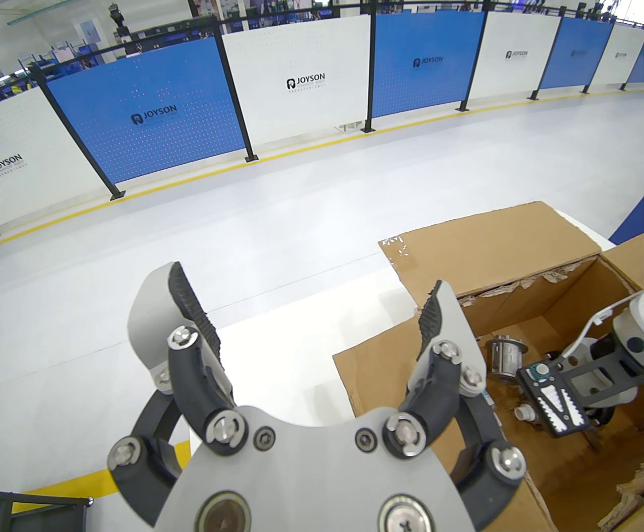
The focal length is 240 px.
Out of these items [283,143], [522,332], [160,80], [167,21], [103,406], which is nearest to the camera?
[522,332]

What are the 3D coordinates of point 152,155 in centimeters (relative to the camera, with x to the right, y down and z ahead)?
(-160.1, -115.3, 233.1)

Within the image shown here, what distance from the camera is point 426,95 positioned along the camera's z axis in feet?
9.221

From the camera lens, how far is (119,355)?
1.255 metres

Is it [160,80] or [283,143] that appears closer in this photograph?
[160,80]

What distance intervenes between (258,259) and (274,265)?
0.417 ft

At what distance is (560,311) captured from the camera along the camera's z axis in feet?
1.281

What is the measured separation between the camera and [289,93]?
236.2 cm

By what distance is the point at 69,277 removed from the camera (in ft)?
5.567

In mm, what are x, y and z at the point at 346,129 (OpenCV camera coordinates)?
(409, -1710, 2874)

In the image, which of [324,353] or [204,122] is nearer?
[324,353]

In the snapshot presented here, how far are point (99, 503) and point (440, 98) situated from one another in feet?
14.571

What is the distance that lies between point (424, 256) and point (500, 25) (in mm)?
4090

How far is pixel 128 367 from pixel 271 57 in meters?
2.680

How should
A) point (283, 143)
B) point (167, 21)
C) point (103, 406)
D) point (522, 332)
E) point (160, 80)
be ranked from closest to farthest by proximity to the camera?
point (522, 332) < point (103, 406) < point (160, 80) < point (283, 143) < point (167, 21)

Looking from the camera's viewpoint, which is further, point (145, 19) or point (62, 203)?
point (145, 19)

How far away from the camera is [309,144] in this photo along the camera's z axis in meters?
2.754

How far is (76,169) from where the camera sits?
216.7 cm

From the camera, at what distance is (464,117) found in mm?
2918

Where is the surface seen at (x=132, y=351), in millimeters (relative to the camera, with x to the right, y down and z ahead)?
(-977, 432, 1267)

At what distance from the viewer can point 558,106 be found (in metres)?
3.048

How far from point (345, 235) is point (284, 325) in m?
1.296

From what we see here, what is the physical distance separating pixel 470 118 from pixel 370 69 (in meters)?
1.439
